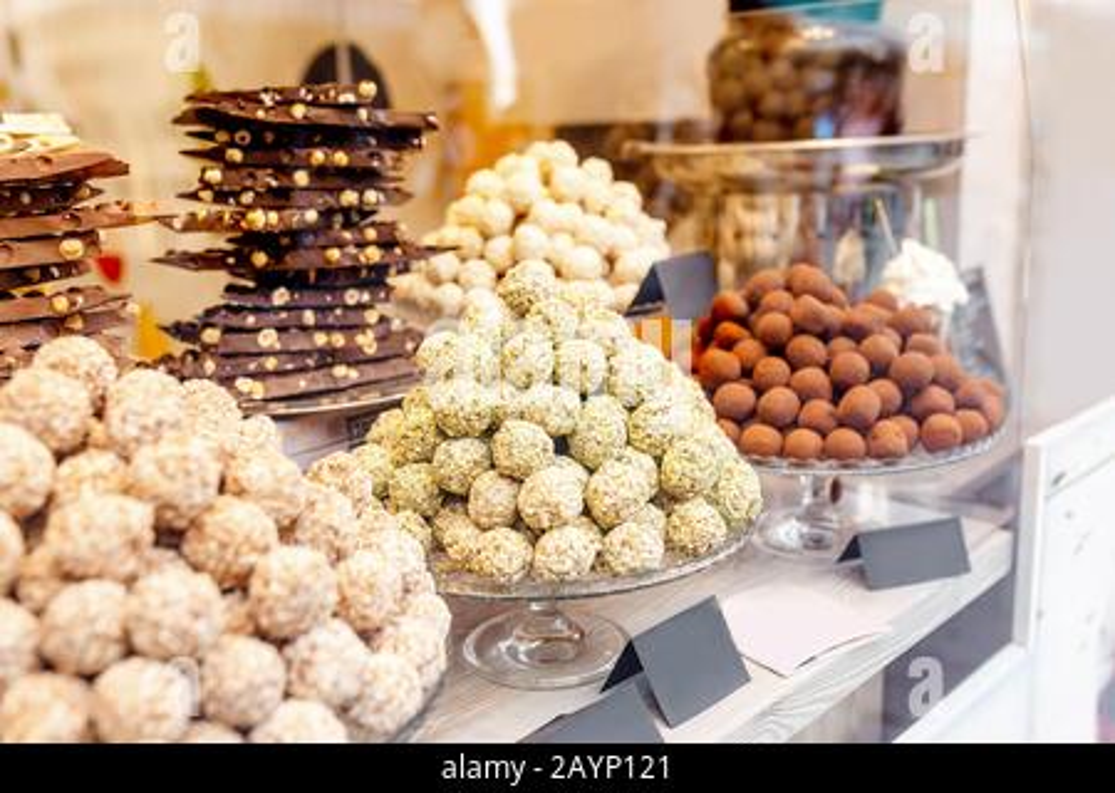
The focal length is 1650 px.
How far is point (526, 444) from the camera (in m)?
1.007
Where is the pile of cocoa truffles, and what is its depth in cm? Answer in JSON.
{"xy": [836, 372], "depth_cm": 125.2}
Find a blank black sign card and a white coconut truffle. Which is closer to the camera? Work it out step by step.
Blank black sign card: pixel (685, 662), depth ≈ 102.3 cm
White coconut truffle: pixel (100, 536), depth ≈ 81.4 cm
Comparison: 81.4 < 102.3
Answer: white coconut truffle
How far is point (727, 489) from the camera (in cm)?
105.3
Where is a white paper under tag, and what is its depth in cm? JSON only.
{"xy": [794, 625], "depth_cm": 114.6}
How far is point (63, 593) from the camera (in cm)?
81.0
